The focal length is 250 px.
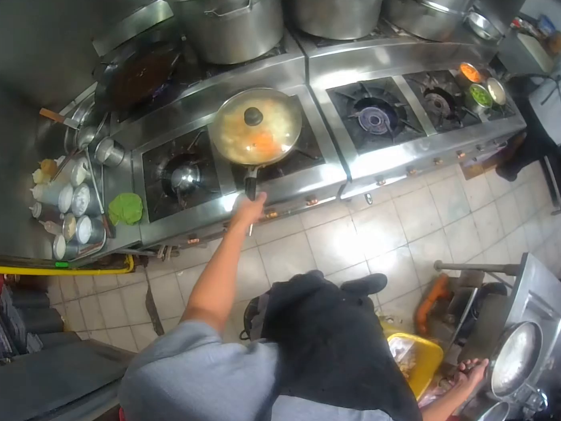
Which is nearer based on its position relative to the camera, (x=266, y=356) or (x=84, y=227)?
(x=266, y=356)

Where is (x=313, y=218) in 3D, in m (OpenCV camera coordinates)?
(0.202, 0.050, 1.488)

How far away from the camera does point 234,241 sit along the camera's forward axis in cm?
51.9

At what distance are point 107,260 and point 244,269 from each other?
0.884m

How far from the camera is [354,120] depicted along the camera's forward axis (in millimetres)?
847

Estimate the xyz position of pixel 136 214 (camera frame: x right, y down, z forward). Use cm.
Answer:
(-52.4, 1.1, 78.9)

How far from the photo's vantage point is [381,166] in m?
0.802

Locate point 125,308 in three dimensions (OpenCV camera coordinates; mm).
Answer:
(-1176, 739, 1484)

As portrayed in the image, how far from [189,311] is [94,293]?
1861 mm

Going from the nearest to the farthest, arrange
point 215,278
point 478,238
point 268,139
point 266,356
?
point 266,356 → point 215,278 → point 268,139 → point 478,238

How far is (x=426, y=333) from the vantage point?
47.78 inches

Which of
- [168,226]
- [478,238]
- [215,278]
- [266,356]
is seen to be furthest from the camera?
[478,238]

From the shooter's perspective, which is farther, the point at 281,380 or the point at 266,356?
the point at 266,356

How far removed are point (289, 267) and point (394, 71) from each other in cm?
121.4

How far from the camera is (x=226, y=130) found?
2.565 ft

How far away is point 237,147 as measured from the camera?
2.542 ft

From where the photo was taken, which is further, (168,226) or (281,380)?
(168,226)

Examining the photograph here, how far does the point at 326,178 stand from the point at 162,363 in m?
0.734

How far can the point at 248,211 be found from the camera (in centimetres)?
58.7

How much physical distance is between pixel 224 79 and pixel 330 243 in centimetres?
108.8

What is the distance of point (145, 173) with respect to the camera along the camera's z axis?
2.836 feet

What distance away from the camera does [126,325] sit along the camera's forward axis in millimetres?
1491

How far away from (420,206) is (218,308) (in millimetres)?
1507
